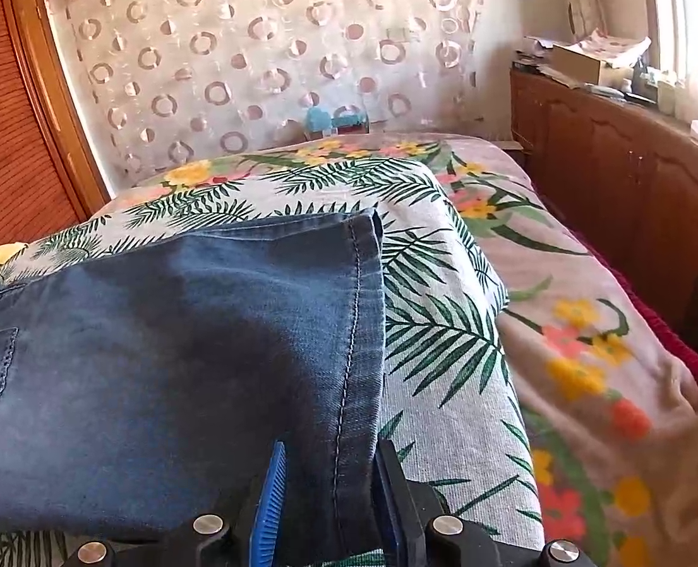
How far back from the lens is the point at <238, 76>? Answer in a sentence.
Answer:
The photo places the point at <238, 76> at a depth of 1.83 m.
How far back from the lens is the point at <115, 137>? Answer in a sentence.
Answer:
The photo places the point at <115, 137> at a depth of 1.94 m.
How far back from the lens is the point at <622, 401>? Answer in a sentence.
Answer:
The photo places the point at <622, 401> at a depth of 0.40 m.
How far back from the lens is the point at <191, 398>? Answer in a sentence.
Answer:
The photo places the point at <191, 398> at a depth of 0.16 m.
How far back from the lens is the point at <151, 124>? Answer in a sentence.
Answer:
The photo places the point at <151, 124> at a depth of 1.93 m.
